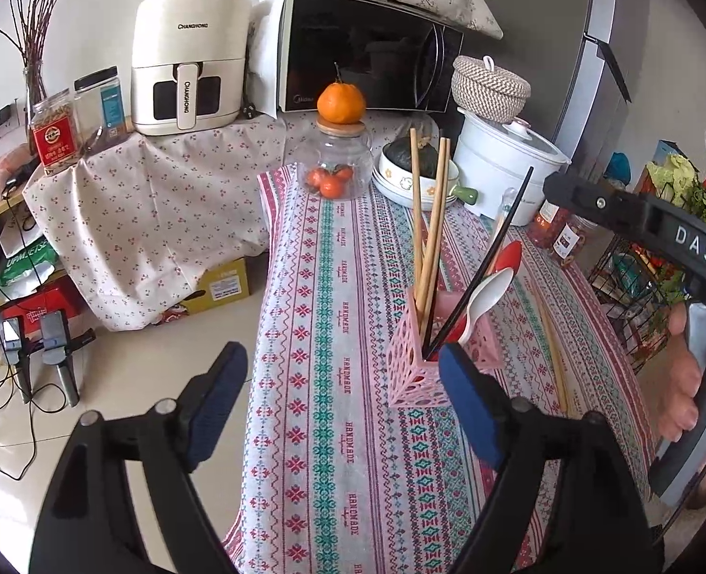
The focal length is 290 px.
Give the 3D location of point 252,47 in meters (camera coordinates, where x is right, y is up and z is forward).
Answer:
(-0.196, 0.475, 0.410)

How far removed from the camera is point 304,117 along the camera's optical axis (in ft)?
1.71

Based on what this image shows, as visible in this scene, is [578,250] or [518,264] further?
[578,250]

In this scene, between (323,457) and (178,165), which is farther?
(178,165)

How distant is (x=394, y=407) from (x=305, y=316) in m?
0.14

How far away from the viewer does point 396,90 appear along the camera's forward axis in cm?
54.2

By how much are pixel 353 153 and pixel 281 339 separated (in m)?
0.32

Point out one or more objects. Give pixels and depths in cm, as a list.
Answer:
- red spoon (509, 257): 22.0 cm
- white spoon (490, 292): 22.4 cm
- pink lattice utensil holder (414, 373): 20.7 cm

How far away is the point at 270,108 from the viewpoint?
1.552ft

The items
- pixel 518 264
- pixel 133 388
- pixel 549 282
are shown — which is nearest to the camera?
pixel 518 264

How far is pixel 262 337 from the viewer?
303mm

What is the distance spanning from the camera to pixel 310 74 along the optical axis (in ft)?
1.37

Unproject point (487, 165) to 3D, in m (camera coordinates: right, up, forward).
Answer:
(0.245, 0.214, 0.454)

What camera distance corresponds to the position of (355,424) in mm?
252

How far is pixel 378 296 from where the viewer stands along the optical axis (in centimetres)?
35.8

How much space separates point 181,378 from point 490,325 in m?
0.59

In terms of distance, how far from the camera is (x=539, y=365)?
1.048ft

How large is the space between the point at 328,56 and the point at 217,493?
33.22 inches
